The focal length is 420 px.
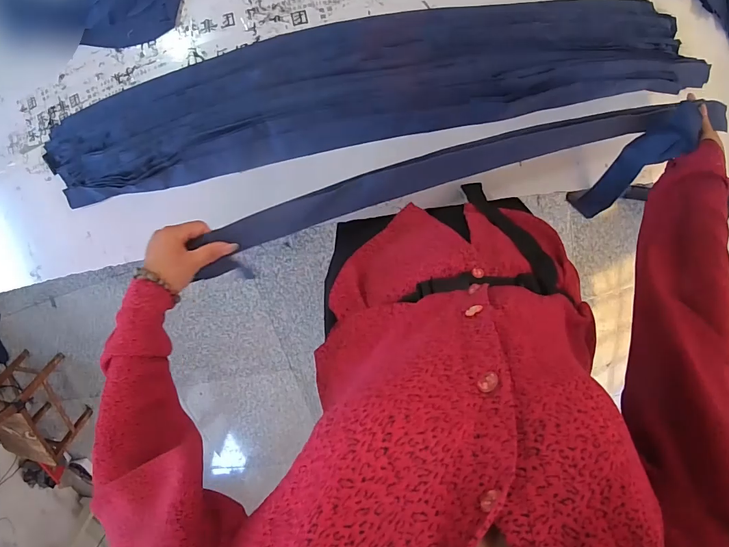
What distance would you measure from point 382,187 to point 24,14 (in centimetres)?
67.5

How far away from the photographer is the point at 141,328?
1.254 ft

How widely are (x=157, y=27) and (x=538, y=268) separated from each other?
23.99 inches

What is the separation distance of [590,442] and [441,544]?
0.091 meters

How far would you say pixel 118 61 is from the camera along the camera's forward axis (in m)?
0.512

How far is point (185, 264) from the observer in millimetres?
433

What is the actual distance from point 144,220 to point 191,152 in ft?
0.525

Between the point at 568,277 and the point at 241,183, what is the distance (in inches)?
18.87

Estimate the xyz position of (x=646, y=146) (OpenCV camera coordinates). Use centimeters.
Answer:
(38.3, -16.7, 45.0)

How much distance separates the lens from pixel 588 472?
0.174 meters

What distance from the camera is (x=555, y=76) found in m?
0.505

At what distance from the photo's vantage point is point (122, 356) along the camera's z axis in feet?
1.208

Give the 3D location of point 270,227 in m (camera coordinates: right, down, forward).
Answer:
(-0.107, -0.053, 0.469)

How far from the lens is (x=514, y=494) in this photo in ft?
0.585

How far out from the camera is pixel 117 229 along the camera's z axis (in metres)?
0.627

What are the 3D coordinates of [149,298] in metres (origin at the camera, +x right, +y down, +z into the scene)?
(-0.224, 0.026, 0.400)

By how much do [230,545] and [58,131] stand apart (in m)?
0.686

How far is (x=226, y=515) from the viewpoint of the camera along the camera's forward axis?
0.817 ft
